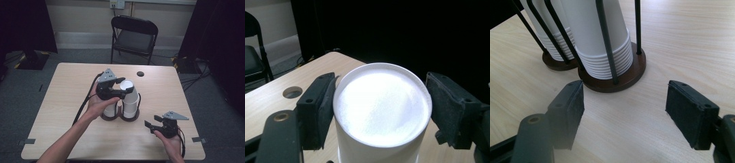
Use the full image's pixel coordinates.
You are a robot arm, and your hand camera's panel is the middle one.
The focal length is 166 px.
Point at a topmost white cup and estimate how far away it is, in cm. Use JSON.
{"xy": [382, 108], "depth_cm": 8.6}
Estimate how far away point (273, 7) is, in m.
1.460
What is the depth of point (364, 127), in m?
0.080
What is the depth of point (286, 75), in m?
0.498
